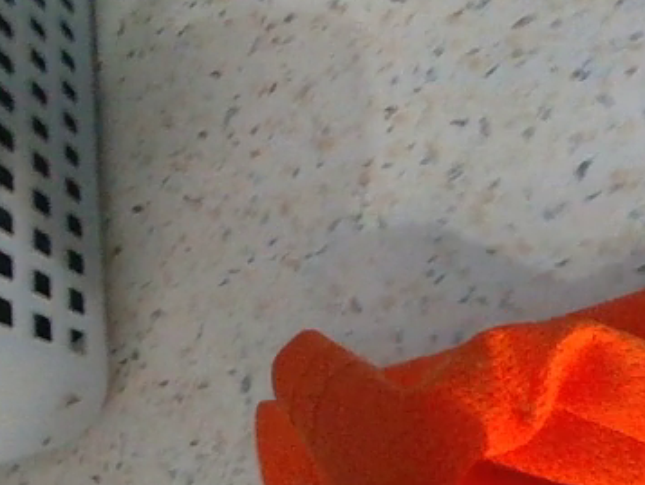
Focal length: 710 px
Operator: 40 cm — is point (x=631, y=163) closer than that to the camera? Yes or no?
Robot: yes
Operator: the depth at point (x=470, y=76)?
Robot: 16.6 cm
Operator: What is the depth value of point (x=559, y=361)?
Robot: 10.1 cm
